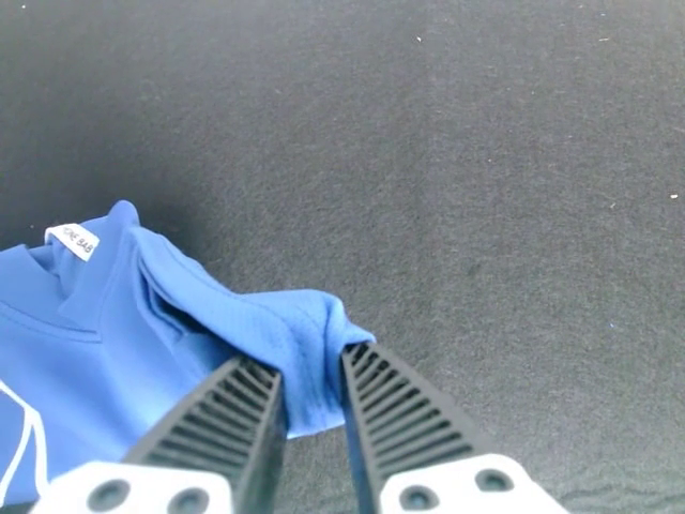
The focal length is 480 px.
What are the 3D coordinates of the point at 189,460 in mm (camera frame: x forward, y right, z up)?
(83, -25, -36)

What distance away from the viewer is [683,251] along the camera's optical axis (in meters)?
0.26

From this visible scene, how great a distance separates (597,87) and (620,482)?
0.684 ft

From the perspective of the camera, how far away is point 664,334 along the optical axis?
0.25 m

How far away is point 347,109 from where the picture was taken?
0.884ft

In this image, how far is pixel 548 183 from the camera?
0.26 metres

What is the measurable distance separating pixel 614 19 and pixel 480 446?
295 mm

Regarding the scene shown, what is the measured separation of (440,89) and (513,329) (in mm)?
136

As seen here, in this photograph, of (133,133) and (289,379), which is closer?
(289,379)

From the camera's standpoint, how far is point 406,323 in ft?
0.81

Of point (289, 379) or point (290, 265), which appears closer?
point (289, 379)

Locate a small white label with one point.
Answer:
(73, 241)

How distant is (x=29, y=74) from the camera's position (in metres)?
0.27

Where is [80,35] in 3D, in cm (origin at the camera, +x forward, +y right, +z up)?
(27.2, -14.3, 12.0)

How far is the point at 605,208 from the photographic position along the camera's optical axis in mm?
261

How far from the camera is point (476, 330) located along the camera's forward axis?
24.8cm

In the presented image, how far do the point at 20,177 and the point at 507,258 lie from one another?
0.26 metres
